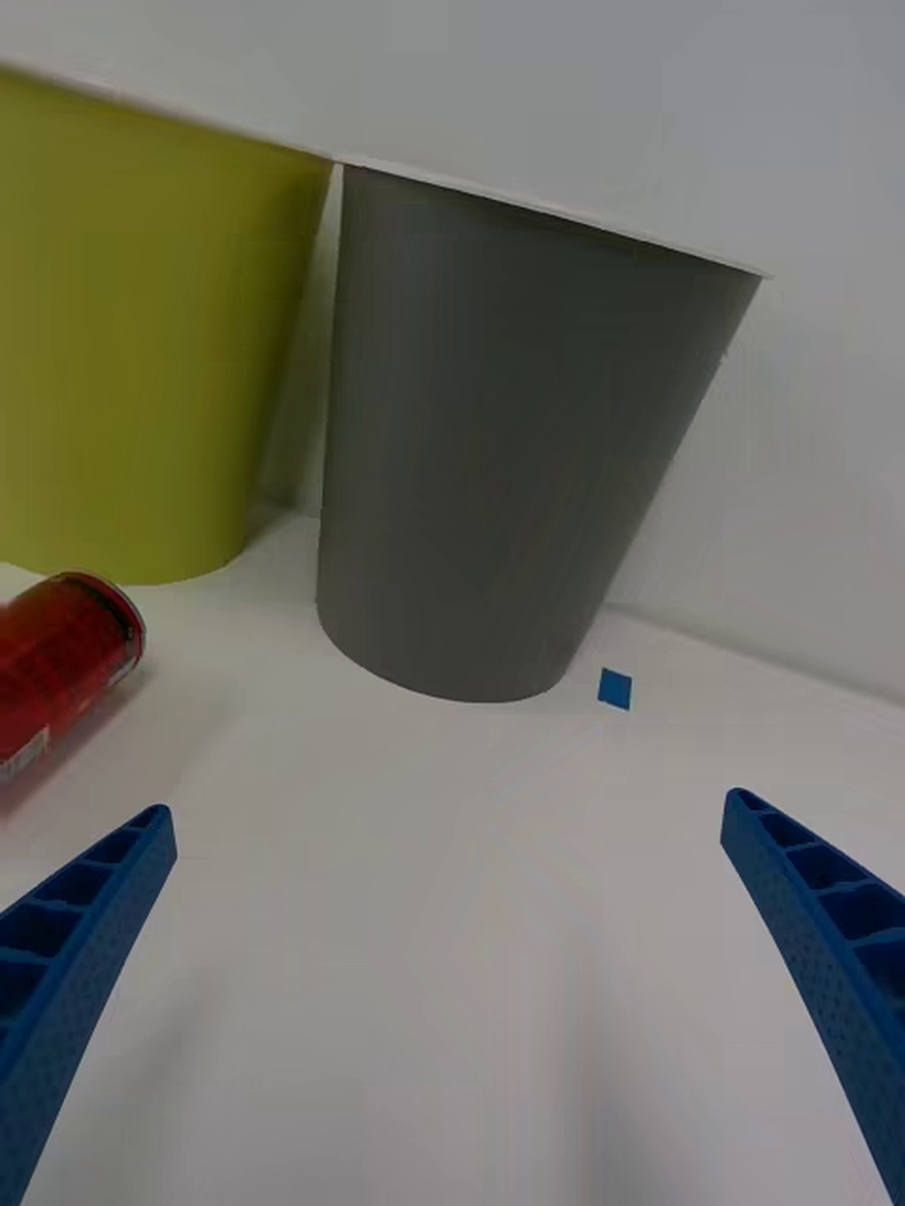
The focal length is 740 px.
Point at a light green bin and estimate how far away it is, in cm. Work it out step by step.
Pixel: (132, 342)
Edges: (167, 117), (167, 583)
Size in pixels = 583 - 117 = 466 px
Real size: about 22.6 cm
Distance = focal length * real size / size in pixels = 740 * 22.6 / 466 = 35.9 cm
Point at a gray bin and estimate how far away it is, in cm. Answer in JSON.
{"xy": [511, 455], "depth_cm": 31.2}
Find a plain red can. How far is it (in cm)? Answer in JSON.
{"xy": [57, 664], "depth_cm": 27.1}
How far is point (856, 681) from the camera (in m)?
0.516
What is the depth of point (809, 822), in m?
0.369
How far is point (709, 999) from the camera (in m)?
0.264
